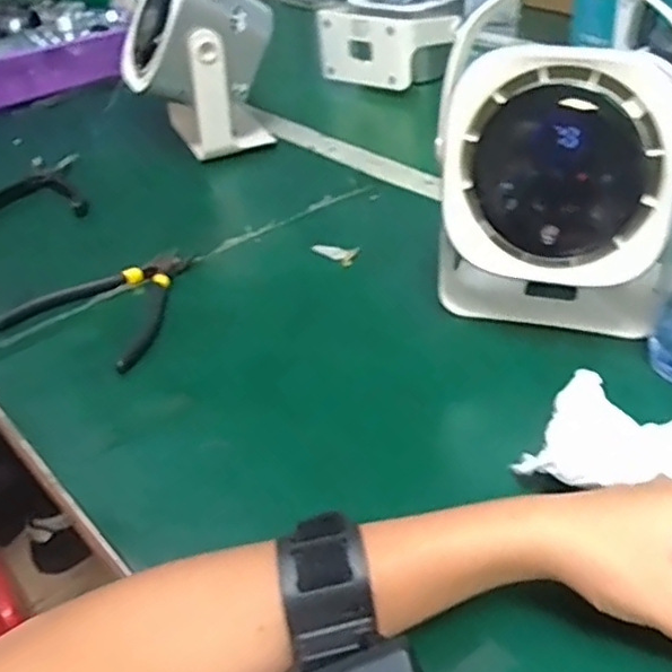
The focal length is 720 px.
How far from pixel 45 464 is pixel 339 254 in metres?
0.274

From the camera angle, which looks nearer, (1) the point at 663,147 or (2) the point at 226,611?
(2) the point at 226,611

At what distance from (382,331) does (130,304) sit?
0.194 meters

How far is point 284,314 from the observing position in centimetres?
56.5

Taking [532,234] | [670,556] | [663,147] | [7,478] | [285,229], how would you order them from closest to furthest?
[670,556], [663,147], [532,234], [285,229], [7,478]

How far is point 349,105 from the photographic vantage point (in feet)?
3.264

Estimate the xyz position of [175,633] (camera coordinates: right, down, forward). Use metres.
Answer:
(-0.061, 0.116, 0.299)

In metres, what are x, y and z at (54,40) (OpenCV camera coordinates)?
(-0.366, -0.391, 0.986)

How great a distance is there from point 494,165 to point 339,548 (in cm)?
25.2

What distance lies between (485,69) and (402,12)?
0.555 m

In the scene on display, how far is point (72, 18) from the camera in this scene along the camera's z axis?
1.012 meters

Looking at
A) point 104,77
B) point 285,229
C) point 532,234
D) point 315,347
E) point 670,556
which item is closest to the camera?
point 670,556

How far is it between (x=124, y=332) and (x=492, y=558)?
33.9 centimetres

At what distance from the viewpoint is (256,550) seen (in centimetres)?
31.8

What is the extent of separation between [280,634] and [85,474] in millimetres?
197

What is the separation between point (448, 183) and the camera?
0.456m

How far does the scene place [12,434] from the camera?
0.460 m

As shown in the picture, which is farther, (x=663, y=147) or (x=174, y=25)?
(x=174, y=25)

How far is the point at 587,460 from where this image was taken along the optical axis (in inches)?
14.46

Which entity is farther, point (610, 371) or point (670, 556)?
point (610, 371)

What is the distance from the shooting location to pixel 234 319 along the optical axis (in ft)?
1.838

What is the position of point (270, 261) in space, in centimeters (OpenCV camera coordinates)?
(-5.3, -6.3, 61.1)

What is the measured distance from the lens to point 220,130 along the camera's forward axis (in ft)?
2.547
